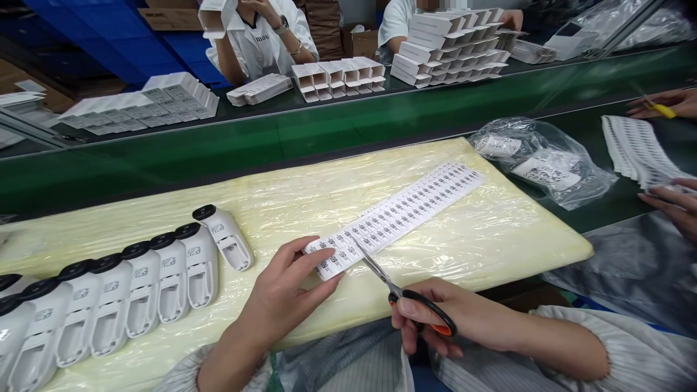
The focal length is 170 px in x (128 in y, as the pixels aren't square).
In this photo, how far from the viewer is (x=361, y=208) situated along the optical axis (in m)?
0.306

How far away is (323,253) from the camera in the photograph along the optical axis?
7.87 inches

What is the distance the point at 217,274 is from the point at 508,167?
604 mm

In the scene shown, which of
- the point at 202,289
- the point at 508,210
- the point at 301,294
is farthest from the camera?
the point at 508,210

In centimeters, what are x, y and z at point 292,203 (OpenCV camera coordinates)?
(-11.5, 2.7, 31.7)

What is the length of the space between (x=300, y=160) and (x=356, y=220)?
258 mm

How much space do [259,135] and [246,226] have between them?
0.341 metres

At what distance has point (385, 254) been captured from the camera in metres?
0.260

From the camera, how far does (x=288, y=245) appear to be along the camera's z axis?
0.206m

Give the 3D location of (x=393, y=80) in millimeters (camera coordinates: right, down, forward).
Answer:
(163, -611, 695)

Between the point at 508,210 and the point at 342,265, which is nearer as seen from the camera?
the point at 342,265

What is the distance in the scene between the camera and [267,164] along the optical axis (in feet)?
1.320

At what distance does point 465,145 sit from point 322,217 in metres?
0.387

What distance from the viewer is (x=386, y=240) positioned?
0.252 metres

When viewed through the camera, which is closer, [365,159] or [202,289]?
[202,289]

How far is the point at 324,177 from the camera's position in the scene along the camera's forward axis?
35.0 centimetres

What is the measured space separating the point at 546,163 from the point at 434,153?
0.199 meters

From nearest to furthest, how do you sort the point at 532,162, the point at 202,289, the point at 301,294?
the point at 301,294, the point at 202,289, the point at 532,162

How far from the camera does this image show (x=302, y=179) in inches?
13.70

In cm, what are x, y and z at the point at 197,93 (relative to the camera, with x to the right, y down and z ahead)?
(-48.1, -40.5, 51.7)

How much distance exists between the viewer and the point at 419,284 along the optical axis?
0.206 metres

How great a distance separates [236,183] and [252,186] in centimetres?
4.0

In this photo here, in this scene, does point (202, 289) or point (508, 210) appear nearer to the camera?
point (202, 289)
